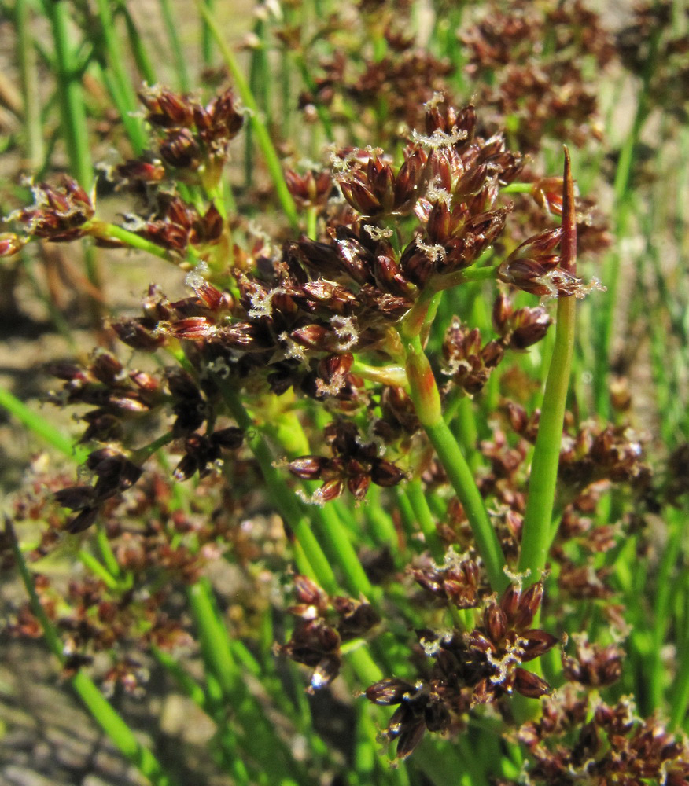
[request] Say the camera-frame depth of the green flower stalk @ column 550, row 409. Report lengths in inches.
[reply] It's about 2.7 in away.
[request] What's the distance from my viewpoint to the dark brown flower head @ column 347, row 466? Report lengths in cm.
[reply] Close to 8.0 cm.
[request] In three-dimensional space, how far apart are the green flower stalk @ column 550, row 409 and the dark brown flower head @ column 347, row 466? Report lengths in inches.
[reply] Just about 0.7 in.
